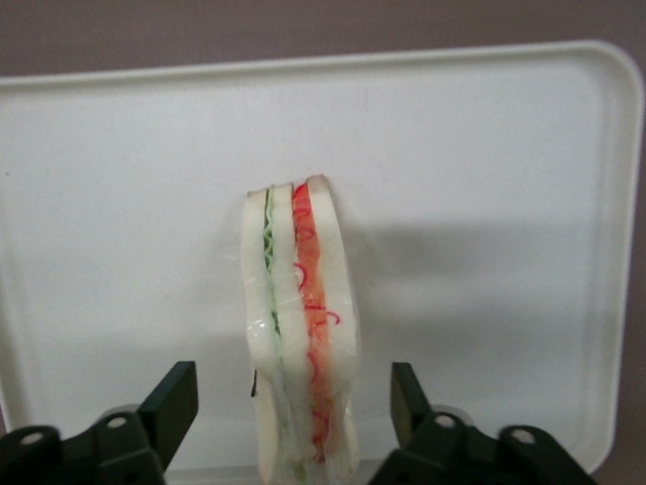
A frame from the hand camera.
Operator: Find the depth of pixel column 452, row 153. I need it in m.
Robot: 0.221 metres
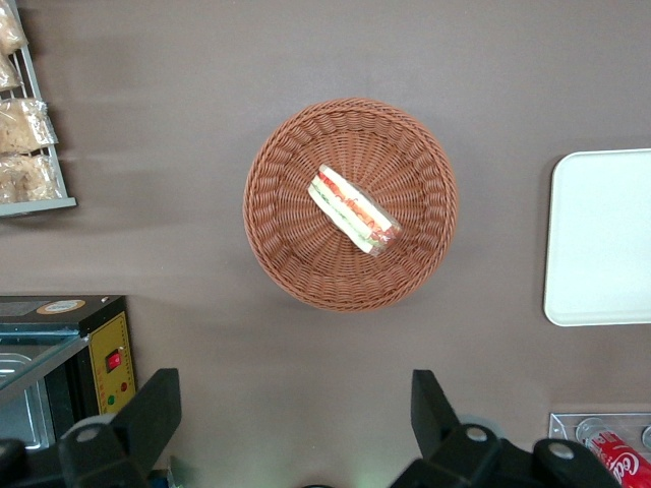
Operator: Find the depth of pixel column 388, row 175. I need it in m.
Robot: 0.561 metres
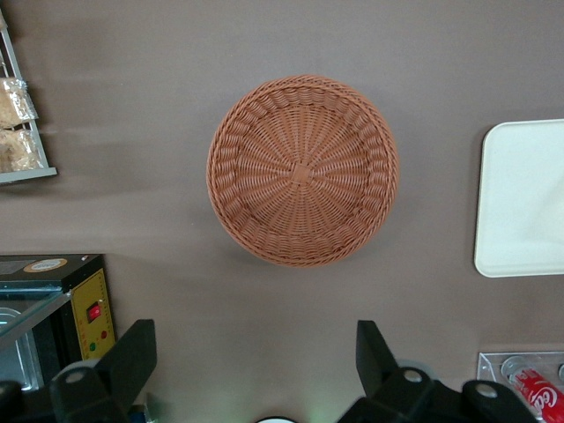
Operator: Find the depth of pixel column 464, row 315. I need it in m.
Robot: 0.629 metres
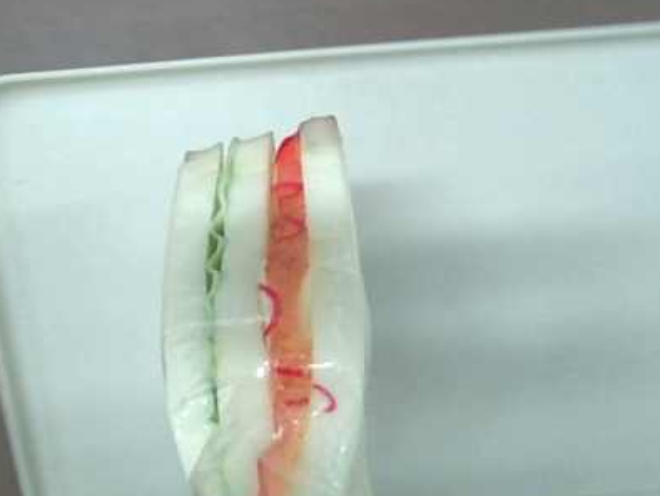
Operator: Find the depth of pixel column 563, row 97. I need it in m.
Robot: 0.322 metres
